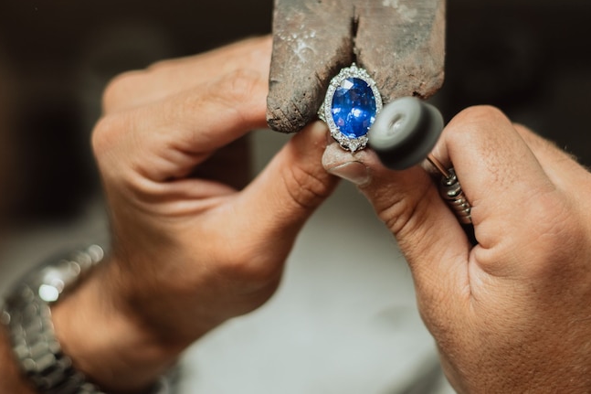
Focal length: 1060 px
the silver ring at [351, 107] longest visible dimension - 1.0 in
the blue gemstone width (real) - 0.5 in
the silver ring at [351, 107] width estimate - 0.7 in
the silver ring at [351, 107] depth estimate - 12.4 in
